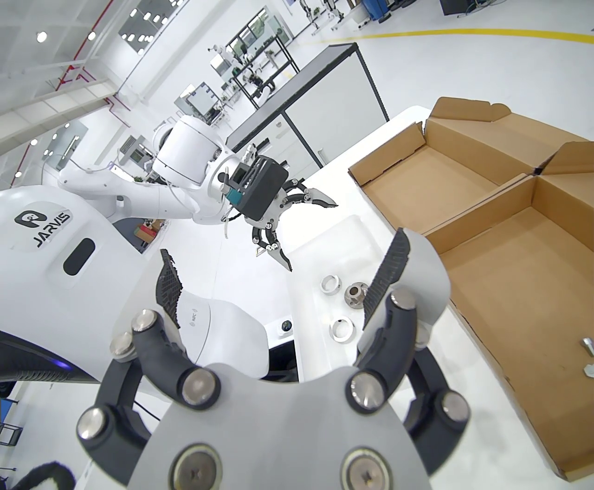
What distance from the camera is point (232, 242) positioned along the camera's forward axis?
2.797 metres

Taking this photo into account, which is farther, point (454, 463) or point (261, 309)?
point (261, 309)

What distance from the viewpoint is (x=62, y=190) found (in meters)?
0.361

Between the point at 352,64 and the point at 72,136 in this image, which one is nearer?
the point at 352,64

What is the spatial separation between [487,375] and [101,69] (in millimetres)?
7922

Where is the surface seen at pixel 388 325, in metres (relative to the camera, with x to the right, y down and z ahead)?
(0.035, 0.030, 0.072)

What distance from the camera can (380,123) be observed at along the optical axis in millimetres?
1010

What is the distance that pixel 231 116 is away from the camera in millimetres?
5050

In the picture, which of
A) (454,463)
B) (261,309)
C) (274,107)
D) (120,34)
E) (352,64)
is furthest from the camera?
(120,34)

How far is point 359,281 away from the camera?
1.536 feet

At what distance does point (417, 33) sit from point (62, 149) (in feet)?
24.577

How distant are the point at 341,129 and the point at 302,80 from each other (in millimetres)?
265

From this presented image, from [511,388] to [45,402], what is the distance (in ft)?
17.536

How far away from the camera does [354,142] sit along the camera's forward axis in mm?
1066

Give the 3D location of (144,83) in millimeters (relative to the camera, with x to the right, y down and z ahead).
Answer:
(-3395, -3744, 5265)

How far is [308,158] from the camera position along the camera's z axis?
110.8cm

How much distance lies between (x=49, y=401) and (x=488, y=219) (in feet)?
17.255

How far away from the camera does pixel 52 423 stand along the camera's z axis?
8.443ft

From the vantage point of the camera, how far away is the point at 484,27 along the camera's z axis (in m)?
1.928

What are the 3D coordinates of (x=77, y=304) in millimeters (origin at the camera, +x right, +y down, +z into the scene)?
(-285, 95, 299)

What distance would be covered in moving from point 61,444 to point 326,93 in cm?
413.9

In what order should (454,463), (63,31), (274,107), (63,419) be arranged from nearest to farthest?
(454,463) → (274,107) → (63,419) → (63,31)

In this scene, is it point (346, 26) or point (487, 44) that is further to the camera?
point (346, 26)
